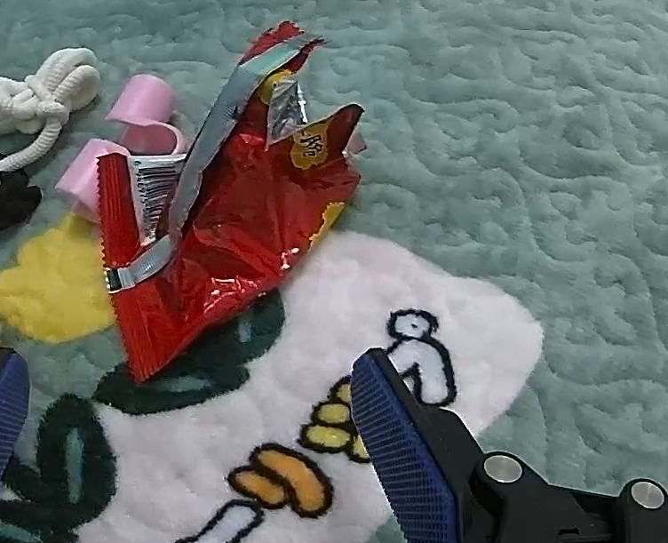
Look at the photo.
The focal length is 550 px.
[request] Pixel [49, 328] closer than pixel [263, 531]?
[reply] no
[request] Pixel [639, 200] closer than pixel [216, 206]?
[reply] no
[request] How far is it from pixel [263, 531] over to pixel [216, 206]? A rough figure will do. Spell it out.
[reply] eleven centimetres
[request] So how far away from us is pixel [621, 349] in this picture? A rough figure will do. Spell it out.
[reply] eighteen centimetres
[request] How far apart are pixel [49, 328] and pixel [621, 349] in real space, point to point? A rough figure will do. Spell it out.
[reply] twenty-one centimetres
